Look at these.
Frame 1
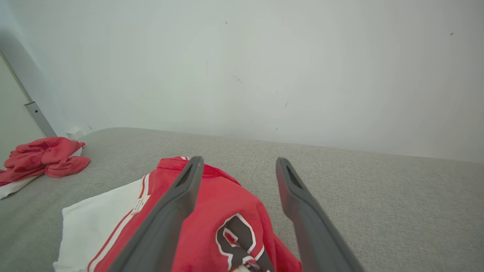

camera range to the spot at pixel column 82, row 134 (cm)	104.9
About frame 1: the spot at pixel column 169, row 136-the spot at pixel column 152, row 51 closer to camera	spot at pixel column 169, row 136
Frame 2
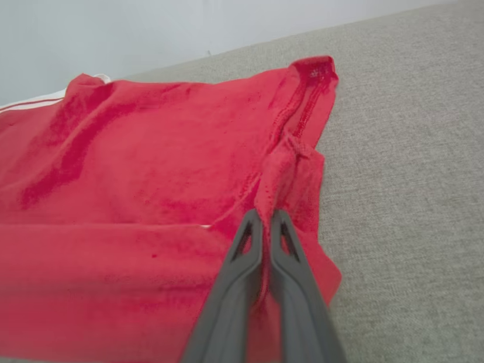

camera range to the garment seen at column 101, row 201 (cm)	17.5
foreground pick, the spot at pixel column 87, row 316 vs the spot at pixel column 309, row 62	spot at pixel column 87, row 316
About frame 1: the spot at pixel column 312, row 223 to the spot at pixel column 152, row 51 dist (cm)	75.4
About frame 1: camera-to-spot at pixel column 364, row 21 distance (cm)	43.9
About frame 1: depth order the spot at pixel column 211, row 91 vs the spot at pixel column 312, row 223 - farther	spot at pixel column 211, row 91
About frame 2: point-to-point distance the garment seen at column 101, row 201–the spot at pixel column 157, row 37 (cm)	50.2
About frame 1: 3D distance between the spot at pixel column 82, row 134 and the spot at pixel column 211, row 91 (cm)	91.3
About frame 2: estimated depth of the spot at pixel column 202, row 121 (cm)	20.0
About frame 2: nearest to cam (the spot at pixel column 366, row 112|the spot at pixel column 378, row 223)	spot at pixel column 378, row 223
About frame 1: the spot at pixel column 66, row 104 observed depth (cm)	97.1
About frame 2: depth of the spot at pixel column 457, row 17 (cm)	24.8
